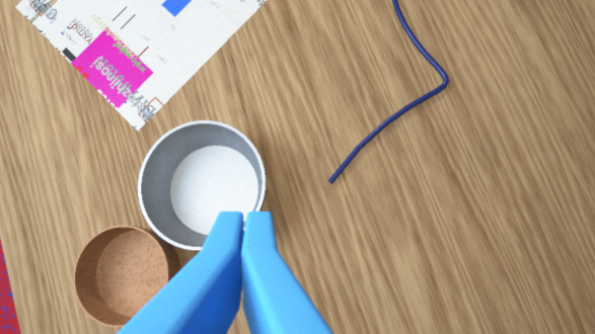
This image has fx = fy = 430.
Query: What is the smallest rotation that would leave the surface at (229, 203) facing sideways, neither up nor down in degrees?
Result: 90 degrees.
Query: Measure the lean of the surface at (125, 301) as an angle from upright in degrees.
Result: 90 degrees.
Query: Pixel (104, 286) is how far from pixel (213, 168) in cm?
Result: 15 centimetres.
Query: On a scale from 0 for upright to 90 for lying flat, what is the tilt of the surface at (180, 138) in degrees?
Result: 11 degrees.
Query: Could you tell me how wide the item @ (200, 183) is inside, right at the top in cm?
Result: 11 centimetres.
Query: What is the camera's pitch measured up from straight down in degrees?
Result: 11 degrees.
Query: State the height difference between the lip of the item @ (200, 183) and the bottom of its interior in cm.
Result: 4 centimetres.
